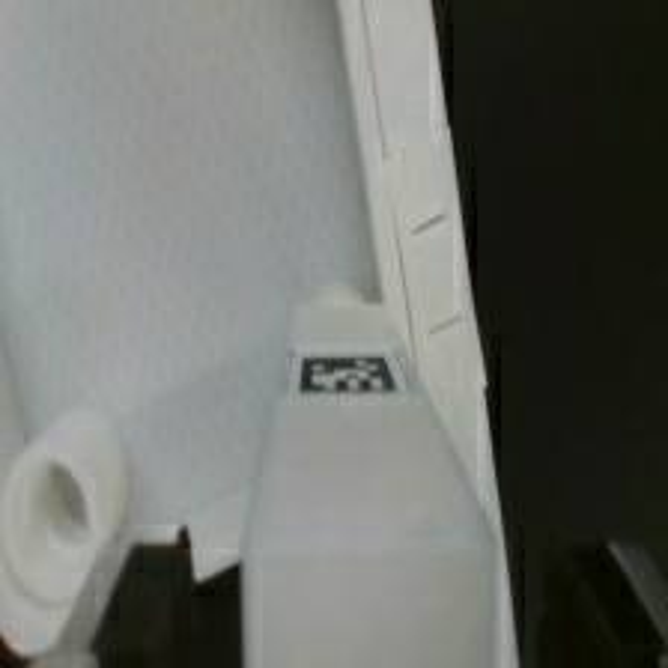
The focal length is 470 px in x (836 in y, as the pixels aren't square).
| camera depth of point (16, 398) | 18.2 cm. |
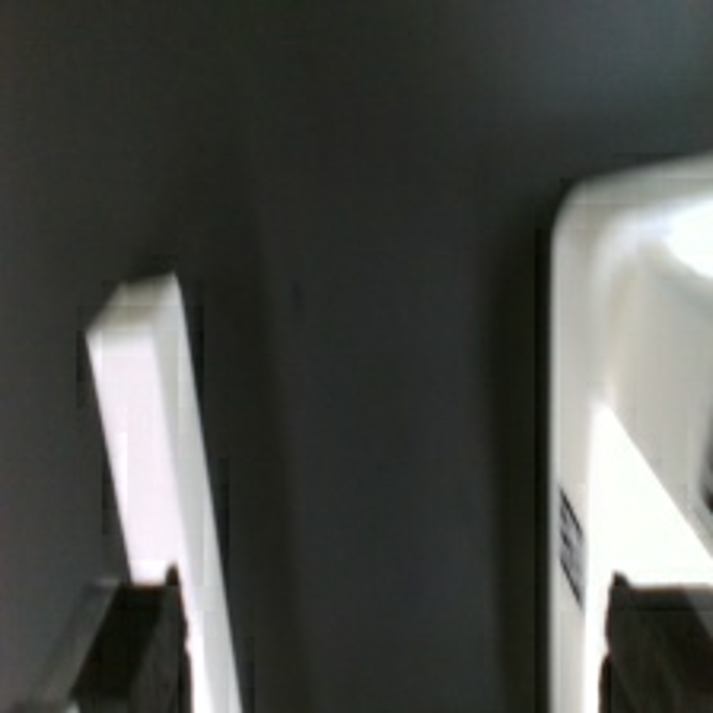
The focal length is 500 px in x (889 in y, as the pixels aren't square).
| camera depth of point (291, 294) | 19.4 cm. |
